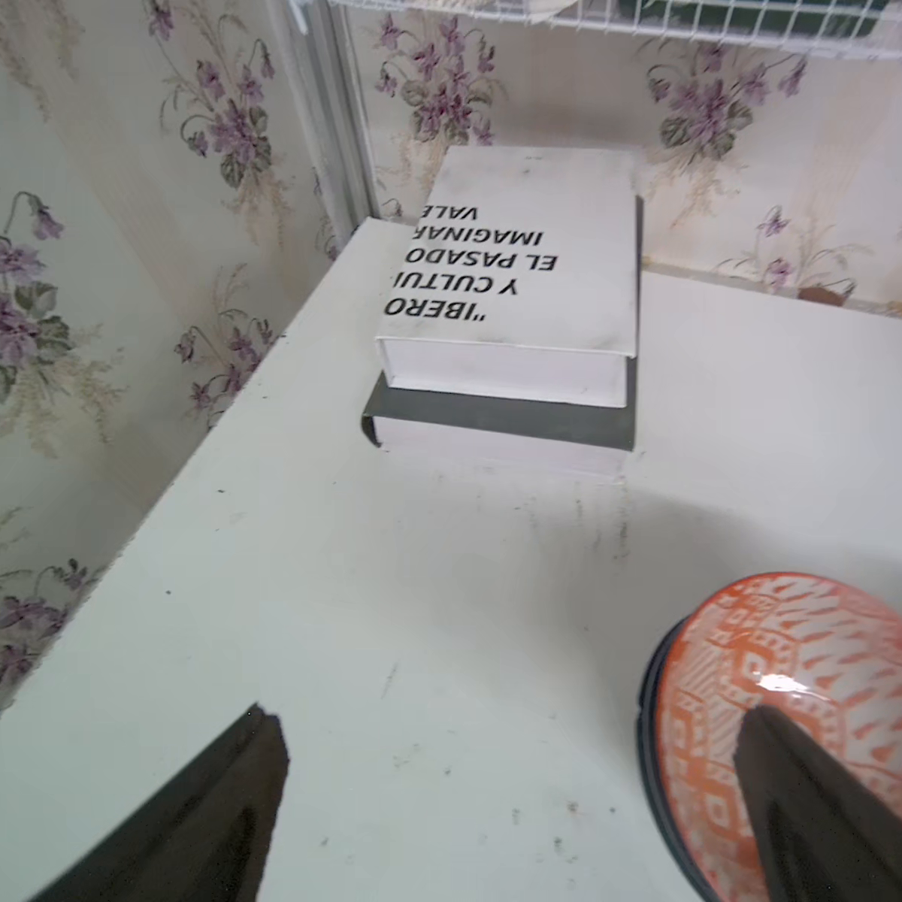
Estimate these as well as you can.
TCP approach distance the orange-white patterned bowl located at column 841, row 704 (m)	0.08
lateral correction for the orange-white patterned bowl located at column 841, row 704	right
